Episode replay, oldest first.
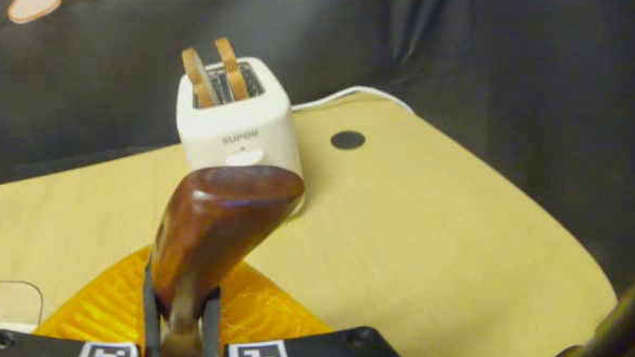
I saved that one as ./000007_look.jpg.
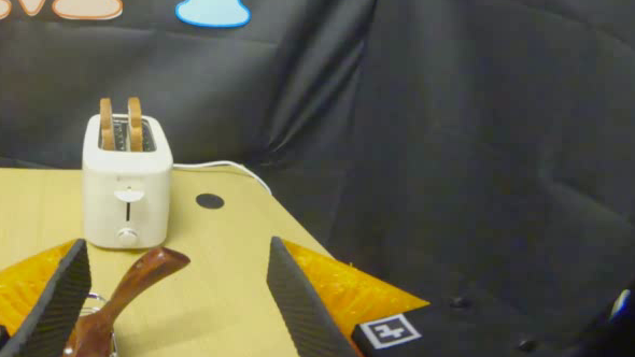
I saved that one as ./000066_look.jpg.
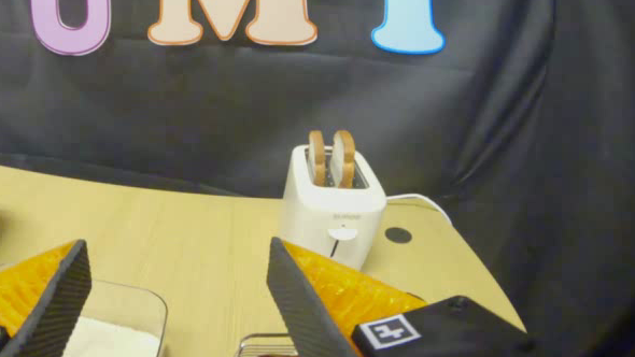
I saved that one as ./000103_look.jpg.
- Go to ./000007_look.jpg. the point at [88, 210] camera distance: 481 mm
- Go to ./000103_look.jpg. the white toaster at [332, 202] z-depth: 474 mm
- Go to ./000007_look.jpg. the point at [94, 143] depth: 680 mm
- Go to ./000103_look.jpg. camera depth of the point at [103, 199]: 629 mm
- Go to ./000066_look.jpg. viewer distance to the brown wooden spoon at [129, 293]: 250 mm
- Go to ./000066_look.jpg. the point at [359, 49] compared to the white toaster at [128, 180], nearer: the white toaster at [128, 180]
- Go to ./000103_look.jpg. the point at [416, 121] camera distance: 824 mm
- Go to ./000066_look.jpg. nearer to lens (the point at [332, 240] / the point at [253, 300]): the point at [253, 300]
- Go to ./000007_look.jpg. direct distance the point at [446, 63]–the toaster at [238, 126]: 668 mm
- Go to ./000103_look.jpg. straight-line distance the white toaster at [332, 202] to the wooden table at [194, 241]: 272 mm
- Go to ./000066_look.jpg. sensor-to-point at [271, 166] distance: 967 mm
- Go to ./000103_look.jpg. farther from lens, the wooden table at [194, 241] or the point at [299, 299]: the wooden table at [194, 241]
